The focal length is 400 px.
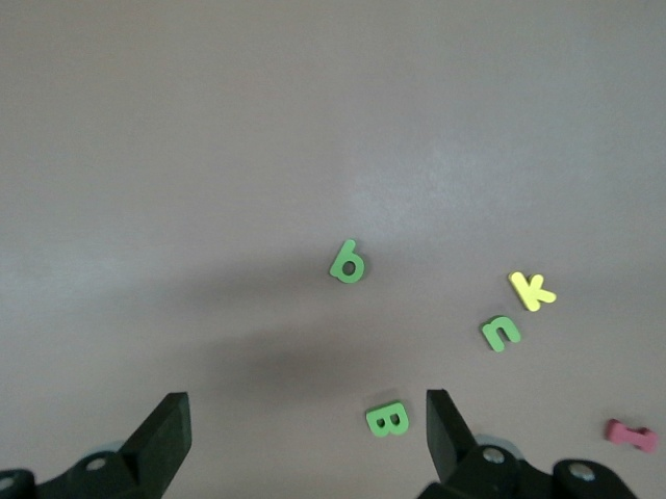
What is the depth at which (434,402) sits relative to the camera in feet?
0.448

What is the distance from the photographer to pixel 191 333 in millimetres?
335

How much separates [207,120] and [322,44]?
11.0 cm

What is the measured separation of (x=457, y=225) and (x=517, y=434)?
174mm

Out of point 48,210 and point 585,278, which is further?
point 48,210

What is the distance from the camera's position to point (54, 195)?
13.36 inches

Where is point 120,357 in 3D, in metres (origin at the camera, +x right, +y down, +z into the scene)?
(-0.183, 0.090, 0.340)

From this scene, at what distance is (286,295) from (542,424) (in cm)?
22.8

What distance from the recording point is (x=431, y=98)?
1.030ft

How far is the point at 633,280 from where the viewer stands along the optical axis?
12.10 inches

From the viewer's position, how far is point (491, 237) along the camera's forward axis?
314mm

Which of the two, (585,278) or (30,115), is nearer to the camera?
(585,278)

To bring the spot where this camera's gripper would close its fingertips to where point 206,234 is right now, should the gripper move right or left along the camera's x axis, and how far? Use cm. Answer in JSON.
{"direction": "left", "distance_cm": 9.5}

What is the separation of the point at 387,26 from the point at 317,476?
0.368m

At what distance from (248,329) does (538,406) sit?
0.241 m

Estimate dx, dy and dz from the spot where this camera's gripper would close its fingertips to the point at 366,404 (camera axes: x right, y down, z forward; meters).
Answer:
(0.036, 0.065, 0.163)

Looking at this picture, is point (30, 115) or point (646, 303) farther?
point (30, 115)

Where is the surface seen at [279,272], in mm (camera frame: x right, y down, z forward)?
(-45, 18, 328)

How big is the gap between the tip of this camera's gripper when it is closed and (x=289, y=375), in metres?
0.174

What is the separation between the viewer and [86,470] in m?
0.100

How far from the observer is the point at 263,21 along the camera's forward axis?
0.321 metres

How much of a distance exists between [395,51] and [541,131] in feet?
0.423

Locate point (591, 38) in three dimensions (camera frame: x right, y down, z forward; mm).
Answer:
(195, -161, 303)

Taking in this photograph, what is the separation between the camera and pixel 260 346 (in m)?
0.331

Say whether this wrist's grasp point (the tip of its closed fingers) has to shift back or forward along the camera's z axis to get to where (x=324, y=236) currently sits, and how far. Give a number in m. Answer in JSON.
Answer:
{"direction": "forward", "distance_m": 0.160}
